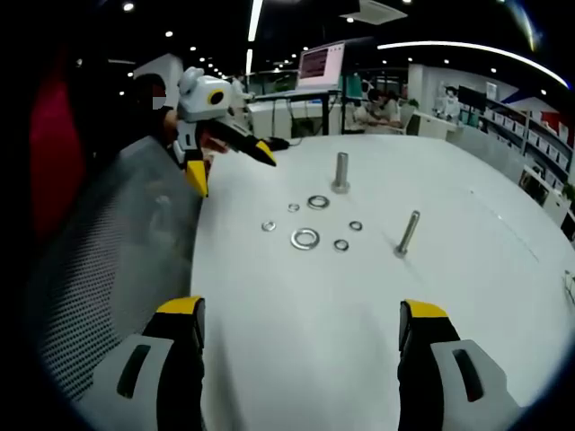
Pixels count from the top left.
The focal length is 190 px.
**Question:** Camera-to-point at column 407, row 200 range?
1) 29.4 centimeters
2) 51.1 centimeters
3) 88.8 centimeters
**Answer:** 1

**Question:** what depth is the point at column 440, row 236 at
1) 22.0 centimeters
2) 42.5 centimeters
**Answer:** 1

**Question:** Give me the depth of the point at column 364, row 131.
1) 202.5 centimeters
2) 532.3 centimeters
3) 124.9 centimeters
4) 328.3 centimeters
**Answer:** 1

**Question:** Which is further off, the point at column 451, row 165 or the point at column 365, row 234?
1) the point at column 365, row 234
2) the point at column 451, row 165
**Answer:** 2

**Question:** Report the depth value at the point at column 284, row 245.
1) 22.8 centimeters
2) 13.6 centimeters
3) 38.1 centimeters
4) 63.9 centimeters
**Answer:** 1

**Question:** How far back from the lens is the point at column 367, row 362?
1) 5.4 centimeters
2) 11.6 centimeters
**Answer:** 2

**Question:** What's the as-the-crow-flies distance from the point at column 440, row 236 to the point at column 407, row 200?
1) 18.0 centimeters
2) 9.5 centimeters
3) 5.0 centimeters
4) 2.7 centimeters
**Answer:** 2

